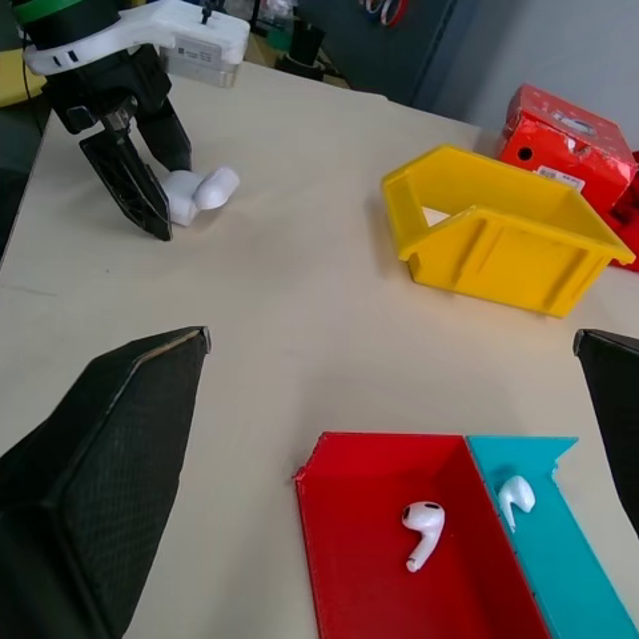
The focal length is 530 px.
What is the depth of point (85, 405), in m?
0.06
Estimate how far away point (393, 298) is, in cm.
40.4
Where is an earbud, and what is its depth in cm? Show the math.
Pixel: (424, 518)
Opposite edges: (423, 502), (423, 565)
Size in the image = 565 - 502 = 63 px
True size ≈ 2.7 cm
Depth = focal length × true size / size in the image = 530 × 2.7 / 63 = 22.7 cm
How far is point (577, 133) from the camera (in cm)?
68.6
